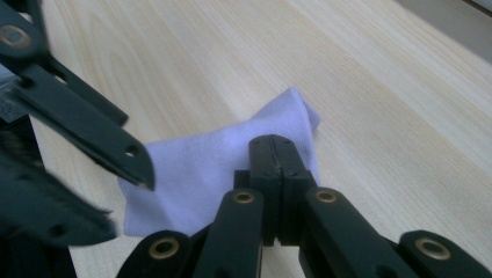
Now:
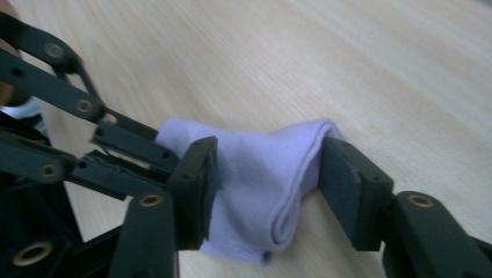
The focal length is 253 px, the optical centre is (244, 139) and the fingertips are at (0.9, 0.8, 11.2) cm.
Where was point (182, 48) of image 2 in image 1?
[192, 35]
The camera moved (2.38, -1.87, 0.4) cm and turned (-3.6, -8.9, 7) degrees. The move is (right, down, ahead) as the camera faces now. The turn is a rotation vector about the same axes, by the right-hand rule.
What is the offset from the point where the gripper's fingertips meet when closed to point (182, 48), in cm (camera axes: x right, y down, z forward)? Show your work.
Same point in image 1: (192, 35)
Lens distortion: small
Without the rotation = (192, 35) rotated by (3.6, 8.9, -7) degrees = (218, 23)
Parallax in x = 218 - 182 = 36 px
Pixels from centre = 218 - 244 = -26 px
Depth = (focal length * move right - pixels from centre * move ahead) / parallax = (253 * 2.38 - (-26) * 0.4) / 36 = (602.14 - (-10.4)) / 36 = 612.54 / 36 = 17.0 cm
Right of the camera = (x - centre x) * depth / focal length = (182 - 244) * 17.0 / 253 = -4.2 cm
Down from the camera = (y - centre y) * depth / focal length = (48 - 139) * 17.0 / 253 = -6.1 cm
From the fingertips = (right, down, depth) - fingertips = (-4.2, -6.1, 17.0) - (0.9, 0.8, 11.2) = (-5.1, -6.9, 5.8) cm
Between the fingers? no
